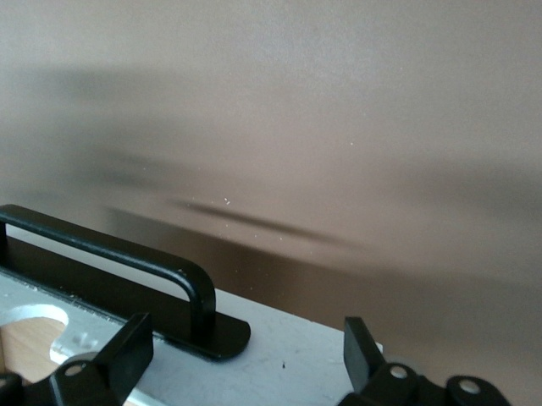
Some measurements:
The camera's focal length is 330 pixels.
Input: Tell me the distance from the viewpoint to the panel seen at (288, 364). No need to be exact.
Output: roughly 153 millimetres
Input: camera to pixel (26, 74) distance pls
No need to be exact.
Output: roughly 359 millimetres
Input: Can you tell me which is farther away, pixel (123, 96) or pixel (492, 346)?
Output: pixel (123, 96)
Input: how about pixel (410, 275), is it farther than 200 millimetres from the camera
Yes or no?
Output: yes
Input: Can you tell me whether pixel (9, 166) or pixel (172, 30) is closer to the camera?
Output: pixel (172, 30)
